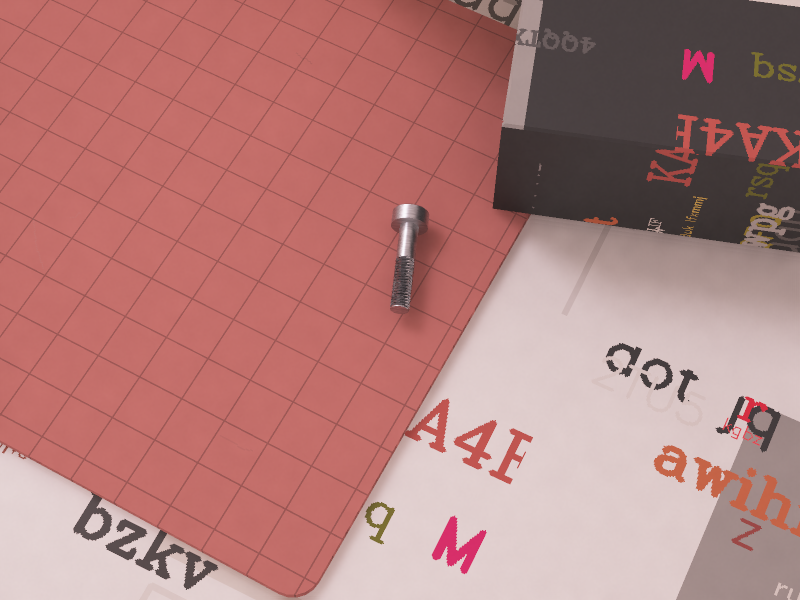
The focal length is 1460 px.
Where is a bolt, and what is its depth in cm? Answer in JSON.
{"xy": [409, 232], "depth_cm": 44.3}
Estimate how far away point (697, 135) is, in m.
0.411
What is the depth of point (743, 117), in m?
0.414
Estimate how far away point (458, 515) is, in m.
0.415
